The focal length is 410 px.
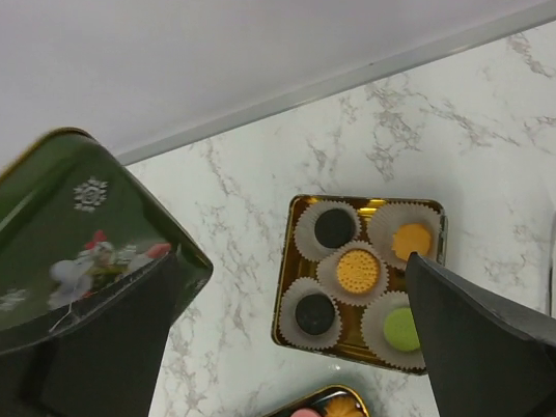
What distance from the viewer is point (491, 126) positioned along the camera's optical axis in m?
0.438

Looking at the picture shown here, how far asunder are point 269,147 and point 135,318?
0.471 metres

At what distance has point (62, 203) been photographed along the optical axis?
0.487ft

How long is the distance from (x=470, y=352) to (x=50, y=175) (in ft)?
0.459

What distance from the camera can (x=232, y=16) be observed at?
0.429 metres

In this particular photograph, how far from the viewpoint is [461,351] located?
0.099 metres

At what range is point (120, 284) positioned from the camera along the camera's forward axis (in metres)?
0.116

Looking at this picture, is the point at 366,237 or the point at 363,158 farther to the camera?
the point at 363,158

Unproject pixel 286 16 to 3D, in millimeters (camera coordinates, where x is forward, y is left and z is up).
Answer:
(434, -10, 207)

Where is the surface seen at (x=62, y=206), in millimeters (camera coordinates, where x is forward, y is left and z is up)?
(149, 77, 1)

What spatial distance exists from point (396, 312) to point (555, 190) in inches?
8.03

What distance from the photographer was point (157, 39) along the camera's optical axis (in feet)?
1.492

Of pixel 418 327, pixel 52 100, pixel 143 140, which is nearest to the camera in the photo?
pixel 418 327

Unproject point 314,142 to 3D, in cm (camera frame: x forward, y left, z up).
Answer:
(53.7, -4.9, 8.7)

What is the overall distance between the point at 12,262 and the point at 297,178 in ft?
1.356

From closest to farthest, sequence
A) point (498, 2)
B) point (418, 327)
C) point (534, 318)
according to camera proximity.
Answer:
point (534, 318) → point (418, 327) → point (498, 2)

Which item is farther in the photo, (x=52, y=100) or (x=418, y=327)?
(x=52, y=100)

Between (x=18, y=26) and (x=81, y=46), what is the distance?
58mm

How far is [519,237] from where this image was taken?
15.79 inches

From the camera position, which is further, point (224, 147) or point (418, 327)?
point (224, 147)

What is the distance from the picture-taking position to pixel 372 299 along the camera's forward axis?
427 millimetres

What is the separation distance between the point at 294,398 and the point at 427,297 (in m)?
0.398

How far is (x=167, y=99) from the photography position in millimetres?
561
